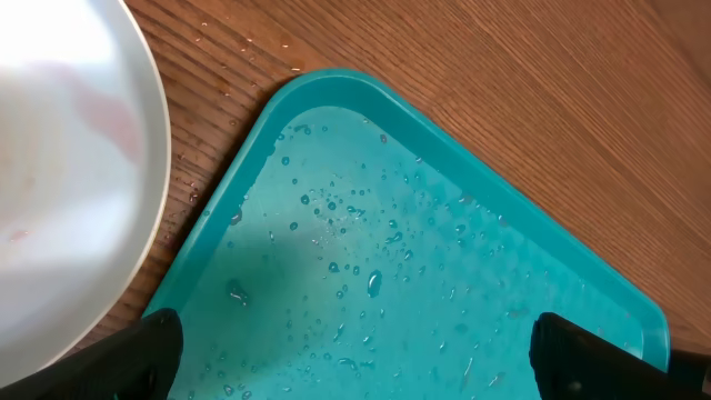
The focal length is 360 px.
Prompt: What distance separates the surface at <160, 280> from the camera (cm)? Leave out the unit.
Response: 15.6

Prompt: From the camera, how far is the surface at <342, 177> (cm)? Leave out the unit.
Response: 19.4

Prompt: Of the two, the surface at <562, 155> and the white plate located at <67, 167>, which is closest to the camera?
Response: white plate located at <67, 167>

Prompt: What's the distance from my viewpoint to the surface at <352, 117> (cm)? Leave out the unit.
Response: 19.6

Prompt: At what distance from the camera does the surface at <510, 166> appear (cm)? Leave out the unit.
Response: 25.8

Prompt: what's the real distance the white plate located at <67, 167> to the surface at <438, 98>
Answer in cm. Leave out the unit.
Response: 19.4

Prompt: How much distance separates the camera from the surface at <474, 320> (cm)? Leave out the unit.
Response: 23.8

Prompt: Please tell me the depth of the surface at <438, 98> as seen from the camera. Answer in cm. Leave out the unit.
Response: 22.9

